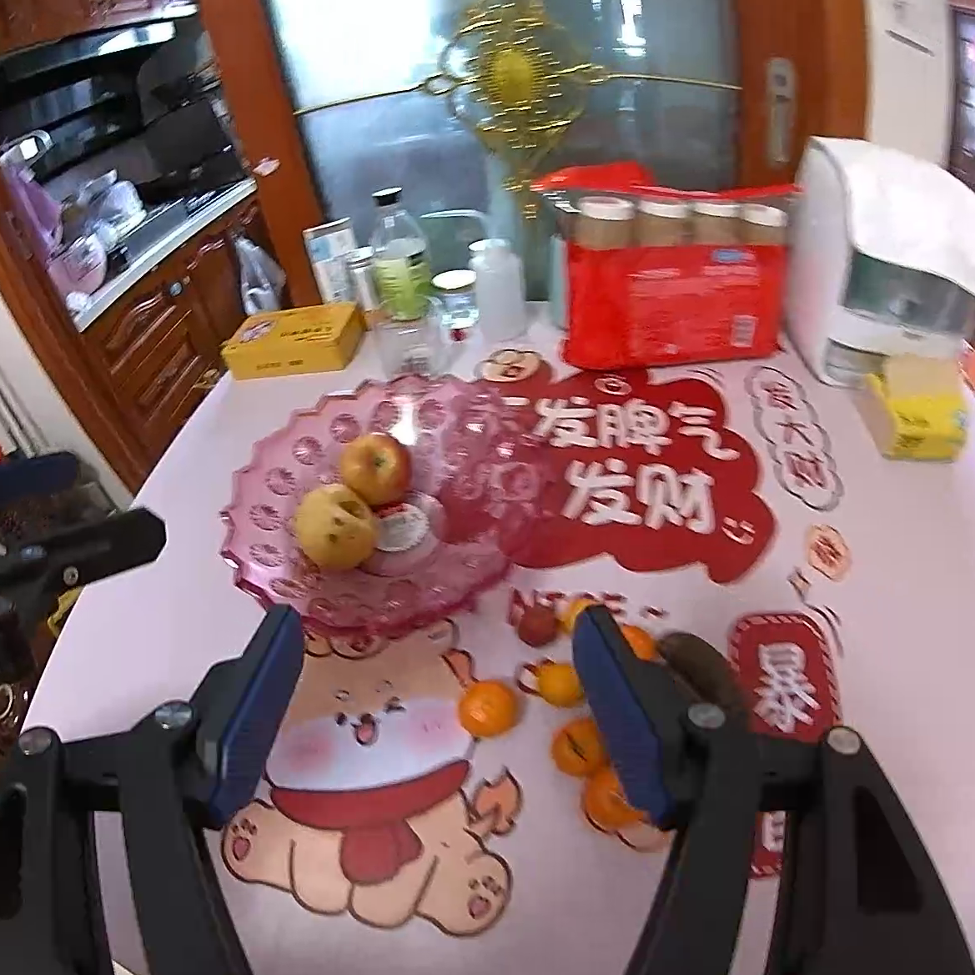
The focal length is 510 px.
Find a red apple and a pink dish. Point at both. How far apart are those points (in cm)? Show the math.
Red apple: at (374, 464), depth: about 43.7 cm
Pink dish: at (479, 474), depth: about 45.4 cm
Gap in the image plane: about 9.3 cm
Depth gap = 45.4 - 43.7 = 1.7 cm
Total distance = sqrt(gap in the image plane^2 + depth gap^2) = sqrt(9.3^2 + 1.7^2) = 9.5 cm
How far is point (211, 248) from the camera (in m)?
1.566
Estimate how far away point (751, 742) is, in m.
0.060
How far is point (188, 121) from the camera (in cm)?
155.8
